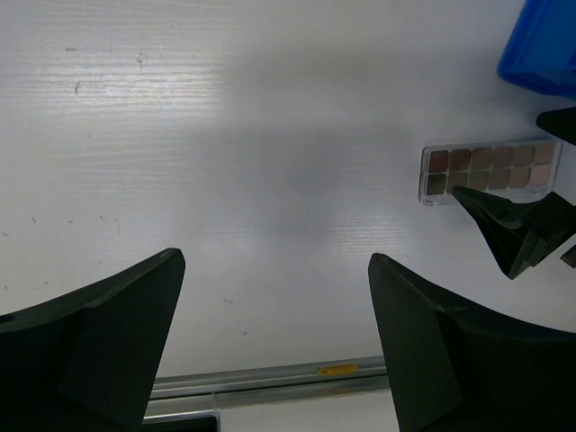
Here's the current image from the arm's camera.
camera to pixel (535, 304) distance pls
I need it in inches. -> About 15.3 in
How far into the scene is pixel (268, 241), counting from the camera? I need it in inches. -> About 12.4 in
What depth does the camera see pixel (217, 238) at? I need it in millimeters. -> About 307 mm
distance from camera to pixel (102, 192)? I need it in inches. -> About 11.0 in
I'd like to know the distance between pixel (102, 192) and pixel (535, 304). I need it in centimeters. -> About 45.3 cm
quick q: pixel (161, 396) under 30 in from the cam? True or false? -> True
